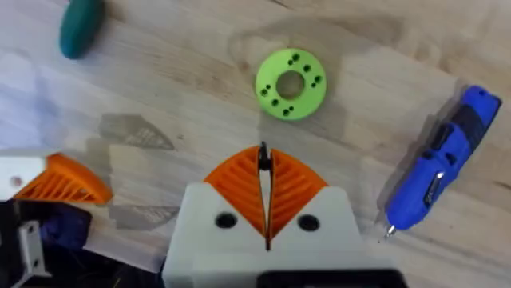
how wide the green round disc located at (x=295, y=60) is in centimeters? 8.8 centimetres
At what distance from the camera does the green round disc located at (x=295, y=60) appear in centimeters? 36.0 centimetres
